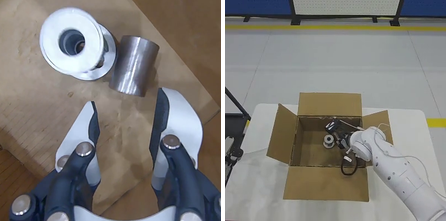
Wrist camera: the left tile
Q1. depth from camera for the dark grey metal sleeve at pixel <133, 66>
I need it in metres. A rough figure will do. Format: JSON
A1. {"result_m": 0.16}

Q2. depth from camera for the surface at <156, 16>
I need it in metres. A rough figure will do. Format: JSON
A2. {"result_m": 0.16}

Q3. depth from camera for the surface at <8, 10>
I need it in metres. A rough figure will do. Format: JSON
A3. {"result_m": 0.19}

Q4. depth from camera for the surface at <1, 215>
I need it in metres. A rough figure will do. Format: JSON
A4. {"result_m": 0.16}

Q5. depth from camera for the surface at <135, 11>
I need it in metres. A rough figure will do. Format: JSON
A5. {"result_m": 0.18}

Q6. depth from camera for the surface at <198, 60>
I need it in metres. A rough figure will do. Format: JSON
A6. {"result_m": 0.15}

